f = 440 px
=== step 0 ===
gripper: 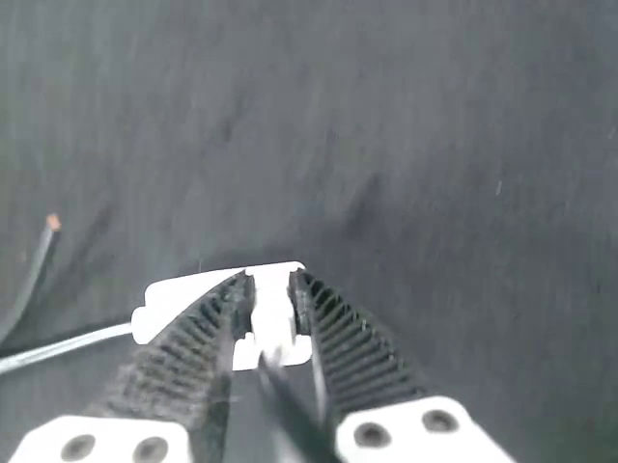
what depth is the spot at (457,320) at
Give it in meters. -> 0.151m
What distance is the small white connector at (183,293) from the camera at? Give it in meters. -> 0.123m
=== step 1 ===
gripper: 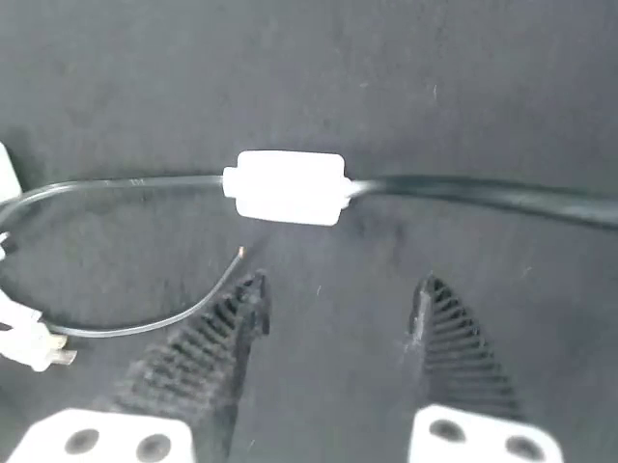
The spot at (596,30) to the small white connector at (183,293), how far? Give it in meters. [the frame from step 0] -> 0.164m
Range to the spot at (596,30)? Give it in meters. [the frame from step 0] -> 0.152m
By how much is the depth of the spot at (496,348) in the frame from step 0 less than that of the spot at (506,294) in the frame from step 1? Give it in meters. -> 0.071m
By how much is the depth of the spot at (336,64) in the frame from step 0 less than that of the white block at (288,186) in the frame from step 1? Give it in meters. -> 0.047m
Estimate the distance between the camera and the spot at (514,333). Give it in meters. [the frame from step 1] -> 0.226m
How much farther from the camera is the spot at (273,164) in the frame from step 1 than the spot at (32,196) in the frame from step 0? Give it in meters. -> 0.052m
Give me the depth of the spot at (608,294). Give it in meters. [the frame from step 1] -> 0.221m
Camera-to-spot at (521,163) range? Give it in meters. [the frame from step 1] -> 0.211m
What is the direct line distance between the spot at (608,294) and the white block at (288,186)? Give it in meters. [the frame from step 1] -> 0.171m
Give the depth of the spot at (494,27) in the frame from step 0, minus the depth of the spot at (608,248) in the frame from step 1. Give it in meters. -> -0.066m
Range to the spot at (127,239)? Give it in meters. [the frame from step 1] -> 0.220m
